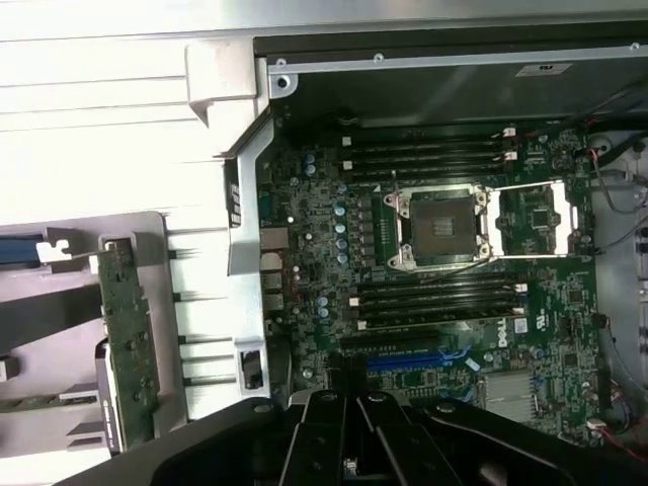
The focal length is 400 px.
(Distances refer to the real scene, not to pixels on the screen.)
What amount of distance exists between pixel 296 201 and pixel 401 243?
10.0 cm

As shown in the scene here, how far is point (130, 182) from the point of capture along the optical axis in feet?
1.185

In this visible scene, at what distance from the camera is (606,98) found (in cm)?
27.9

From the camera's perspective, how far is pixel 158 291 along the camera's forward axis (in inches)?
14.27

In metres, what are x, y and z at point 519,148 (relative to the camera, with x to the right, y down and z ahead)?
(0.179, -0.090, 0.359)

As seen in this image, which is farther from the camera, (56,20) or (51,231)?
(56,20)

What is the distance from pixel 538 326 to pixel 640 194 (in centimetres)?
16.2

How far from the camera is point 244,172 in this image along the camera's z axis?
0.216m

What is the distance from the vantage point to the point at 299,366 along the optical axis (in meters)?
0.356

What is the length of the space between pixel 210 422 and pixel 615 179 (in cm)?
43.3

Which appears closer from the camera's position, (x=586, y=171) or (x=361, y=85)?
(x=361, y=85)

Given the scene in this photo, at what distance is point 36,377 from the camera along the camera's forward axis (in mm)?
356

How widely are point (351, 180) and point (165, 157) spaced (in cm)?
17.1

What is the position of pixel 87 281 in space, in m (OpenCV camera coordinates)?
(-0.213, 0.031, 0.357)

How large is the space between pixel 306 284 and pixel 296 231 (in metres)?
0.047

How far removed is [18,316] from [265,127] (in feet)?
0.642

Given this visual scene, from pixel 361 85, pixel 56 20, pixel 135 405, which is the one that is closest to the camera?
pixel 361 85

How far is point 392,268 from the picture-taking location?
14.02 inches

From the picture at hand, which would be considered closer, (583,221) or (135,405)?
(135,405)

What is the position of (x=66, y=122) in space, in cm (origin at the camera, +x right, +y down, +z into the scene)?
(-23.3, -11.4, 35.8)

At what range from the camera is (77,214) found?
36.0 cm

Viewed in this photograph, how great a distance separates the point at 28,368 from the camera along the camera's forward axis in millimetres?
356

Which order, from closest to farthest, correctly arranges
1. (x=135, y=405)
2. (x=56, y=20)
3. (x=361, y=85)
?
(x=361, y=85) < (x=135, y=405) < (x=56, y=20)
